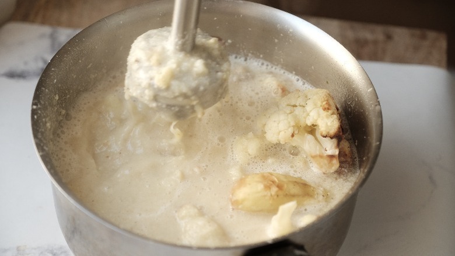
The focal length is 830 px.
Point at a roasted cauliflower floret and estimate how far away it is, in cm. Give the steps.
Position in the image: (307, 126)
Edges: (278, 102), (339, 162)
Apparent size = sqrt((339 - 278)^2 + (162 - 102)^2) = 86 px
True size ≈ 5.0 cm
Depth = focal length * true size / apparent size = 830 * 5.0 / 86 = 48.3 cm
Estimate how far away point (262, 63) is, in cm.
57.5
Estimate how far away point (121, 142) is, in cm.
50.0
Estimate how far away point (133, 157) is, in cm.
49.4
